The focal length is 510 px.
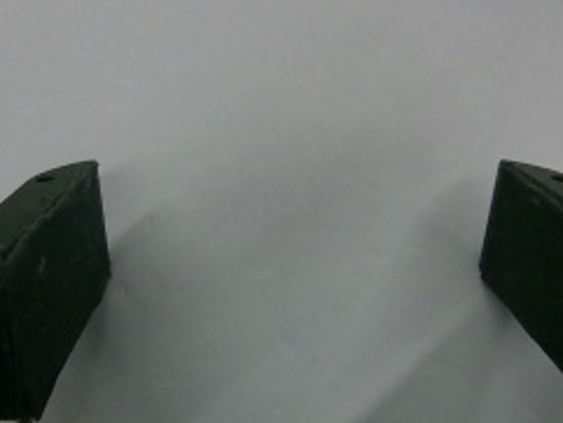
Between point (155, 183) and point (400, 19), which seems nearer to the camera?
point (155, 183)

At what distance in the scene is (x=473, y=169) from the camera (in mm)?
116

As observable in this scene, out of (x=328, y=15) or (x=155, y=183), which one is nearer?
(x=155, y=183)

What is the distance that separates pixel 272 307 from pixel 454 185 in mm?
49

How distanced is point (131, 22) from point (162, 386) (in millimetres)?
90

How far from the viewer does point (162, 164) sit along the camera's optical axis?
11.3 cm

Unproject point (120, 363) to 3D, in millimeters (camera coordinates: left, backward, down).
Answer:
(31, -96, 29)

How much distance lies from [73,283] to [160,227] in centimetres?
3.1

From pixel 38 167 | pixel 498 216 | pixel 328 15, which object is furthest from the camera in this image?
pixel 328 15

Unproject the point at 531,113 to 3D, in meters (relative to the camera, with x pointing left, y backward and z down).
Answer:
(-0.060, -0.123, -0.023)

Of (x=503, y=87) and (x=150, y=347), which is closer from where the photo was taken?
(x=150, y=347)

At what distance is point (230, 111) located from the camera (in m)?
0.119

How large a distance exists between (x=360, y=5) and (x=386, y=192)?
54mm

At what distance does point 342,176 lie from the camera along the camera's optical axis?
114mm

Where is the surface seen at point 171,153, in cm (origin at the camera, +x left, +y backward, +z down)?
(2.5, -11.4, -1.3)

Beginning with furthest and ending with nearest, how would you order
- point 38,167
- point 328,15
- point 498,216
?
point 328,15
point 38,167
point 498,216

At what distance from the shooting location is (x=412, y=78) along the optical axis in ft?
0.411

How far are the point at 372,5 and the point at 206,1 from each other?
0.144 ft

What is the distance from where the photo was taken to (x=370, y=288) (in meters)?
0.104

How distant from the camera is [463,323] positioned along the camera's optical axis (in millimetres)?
102

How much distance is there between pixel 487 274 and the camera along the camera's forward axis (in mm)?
105

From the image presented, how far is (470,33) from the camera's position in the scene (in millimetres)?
132

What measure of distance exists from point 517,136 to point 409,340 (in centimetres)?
5.6
